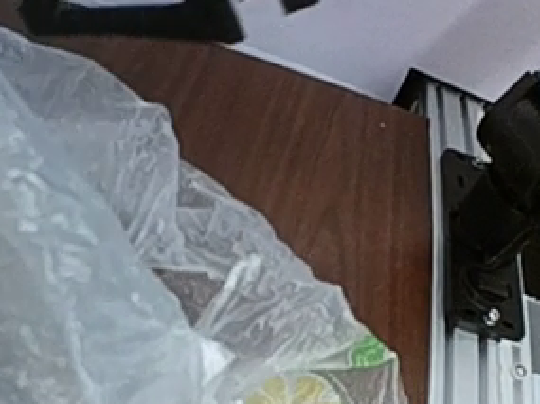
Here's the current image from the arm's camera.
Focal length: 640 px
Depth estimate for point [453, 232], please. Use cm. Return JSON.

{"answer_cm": 51.5}

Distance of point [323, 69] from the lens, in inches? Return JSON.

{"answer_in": 27.2}

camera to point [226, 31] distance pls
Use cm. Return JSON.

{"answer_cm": 21.4}

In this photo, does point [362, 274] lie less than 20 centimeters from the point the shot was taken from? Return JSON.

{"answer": false}

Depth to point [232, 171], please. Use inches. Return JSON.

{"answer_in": 19.7}

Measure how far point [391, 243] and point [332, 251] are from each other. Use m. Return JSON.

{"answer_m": 0.055}

